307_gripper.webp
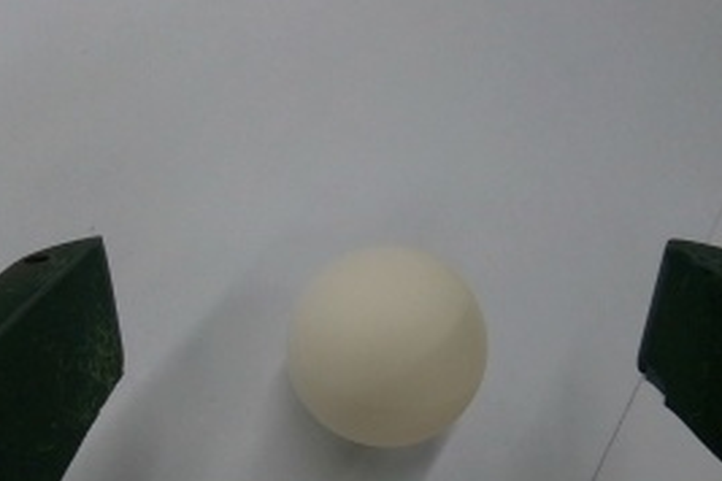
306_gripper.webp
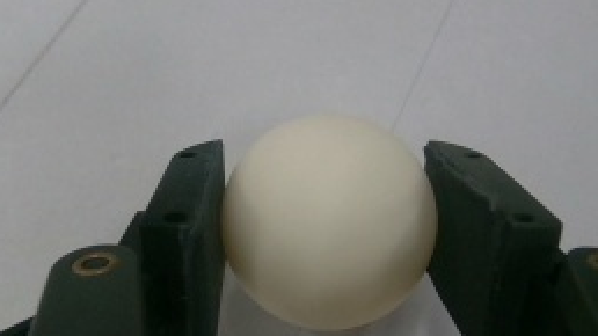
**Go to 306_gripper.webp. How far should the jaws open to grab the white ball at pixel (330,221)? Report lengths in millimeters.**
The white ball at pixel (330,221) is roughly 35 millimeters across.

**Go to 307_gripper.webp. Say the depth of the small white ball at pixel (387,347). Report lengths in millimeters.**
The scene depth at the small white ball at pixel (387,347) is 100 millimeters.

